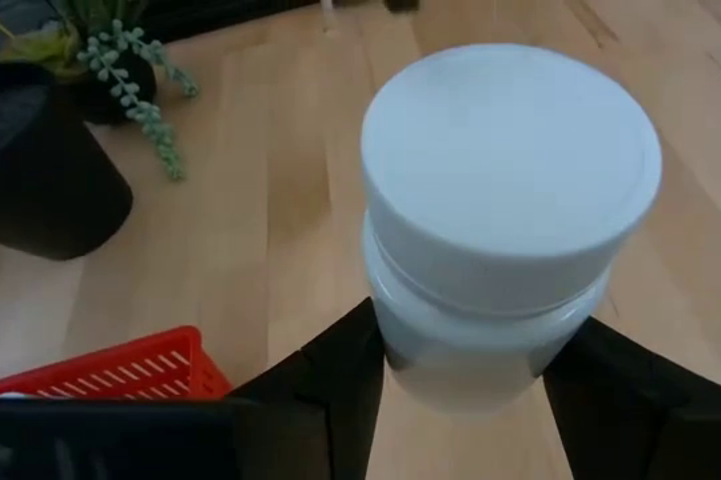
Q: With sorted(objs, key=lambda o: -o.x), would the red basket at (158,367) appear after or before a detection at the image's centre column?
A: after
Q: If the photo were rotated 360 degrees, which side would the red basket at (158,367) end up on, right or left?
A: left
